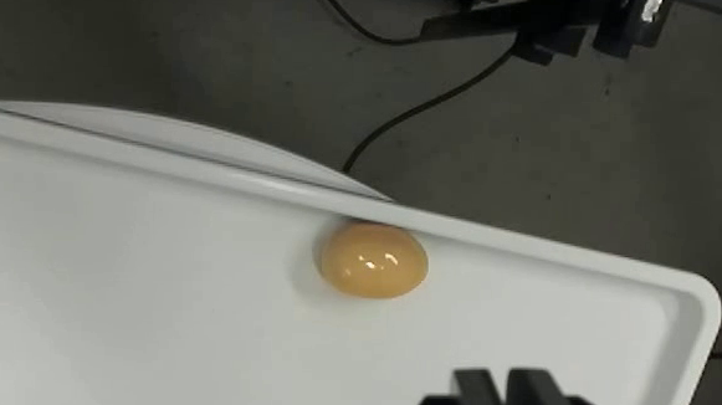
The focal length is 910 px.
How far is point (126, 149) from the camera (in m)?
0.510
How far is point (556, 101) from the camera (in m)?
1.395
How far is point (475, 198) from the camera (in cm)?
142.6
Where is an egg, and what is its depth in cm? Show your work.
Pixel: (373, 254)
Opposite edges: (318, 260), (426, 260)
Apparent span = 426 - 318 = 108 px
Real span ~ 6.5 cm
Distance = focal length * real span / apparent span = 910 * 6.5 / 108 = 54.8 cm
